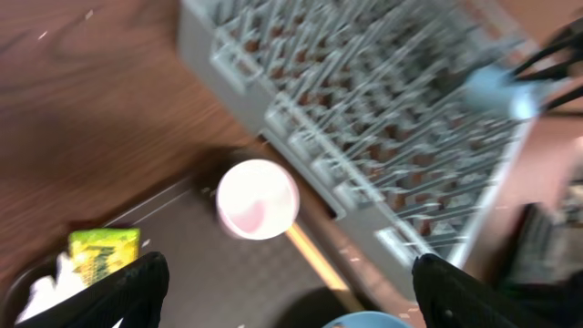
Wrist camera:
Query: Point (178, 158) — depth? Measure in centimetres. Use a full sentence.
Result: Measured from the camera, point (178, 158) is 35.6 centimetres away.
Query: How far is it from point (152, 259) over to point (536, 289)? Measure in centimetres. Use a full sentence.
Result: distance from point (152, 259) to point (536, 289) is roughly 50.8 centimetres
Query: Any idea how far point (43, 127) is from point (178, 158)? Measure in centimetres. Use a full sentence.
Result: The straight-line distance between point (43, 127) and point (178, 158) is 14.3 centimetres.
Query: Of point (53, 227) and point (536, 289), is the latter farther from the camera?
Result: Yes.
